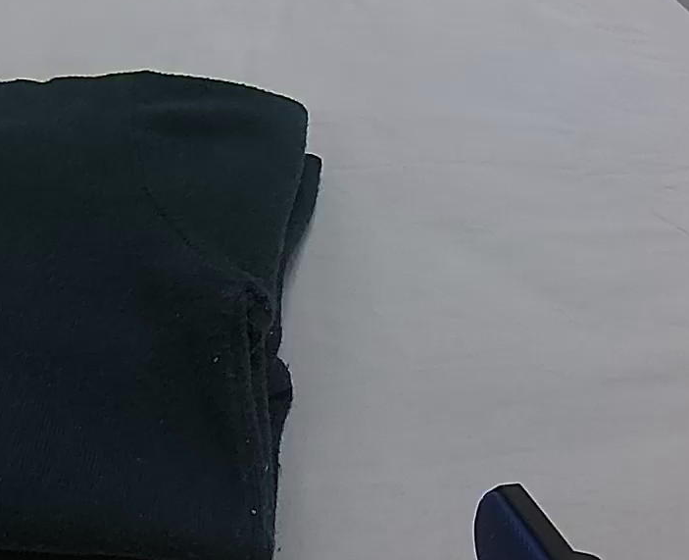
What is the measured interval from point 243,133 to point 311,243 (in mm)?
54

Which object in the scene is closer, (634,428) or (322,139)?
(634,428)

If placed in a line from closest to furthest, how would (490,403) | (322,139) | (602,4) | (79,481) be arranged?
(79,481)
(490,403)
(322,139)
(602,4)

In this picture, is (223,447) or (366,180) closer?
(223,447)

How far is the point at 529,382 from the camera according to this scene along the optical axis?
22.0 cm

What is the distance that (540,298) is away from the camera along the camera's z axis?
0.247 metres

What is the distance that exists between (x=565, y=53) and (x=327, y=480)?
1.178 feet

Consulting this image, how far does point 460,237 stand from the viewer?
263mm

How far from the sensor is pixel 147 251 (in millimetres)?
196

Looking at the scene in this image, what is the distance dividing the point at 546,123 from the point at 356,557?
266mm

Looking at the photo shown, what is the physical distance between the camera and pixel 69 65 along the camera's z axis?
31.9 centimetres

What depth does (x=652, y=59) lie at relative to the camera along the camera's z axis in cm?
43.0

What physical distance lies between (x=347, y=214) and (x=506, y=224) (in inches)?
2.94

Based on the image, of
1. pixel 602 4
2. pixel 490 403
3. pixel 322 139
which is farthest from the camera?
pixel 602 4

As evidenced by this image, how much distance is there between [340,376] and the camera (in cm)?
21.1

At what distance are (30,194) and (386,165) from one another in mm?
162

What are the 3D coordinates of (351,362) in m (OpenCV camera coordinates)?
(0.003, 0.029, 0.215)

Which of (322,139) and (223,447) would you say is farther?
(322,139)

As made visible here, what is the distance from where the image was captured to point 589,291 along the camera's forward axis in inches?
9.98

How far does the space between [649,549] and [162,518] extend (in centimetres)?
16.8

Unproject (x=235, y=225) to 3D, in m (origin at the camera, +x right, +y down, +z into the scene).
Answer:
(-0.038, -0.020, 0.211)

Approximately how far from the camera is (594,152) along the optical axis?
0.322 meters

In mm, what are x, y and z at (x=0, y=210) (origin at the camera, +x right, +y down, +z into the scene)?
(-125, -28, 196)
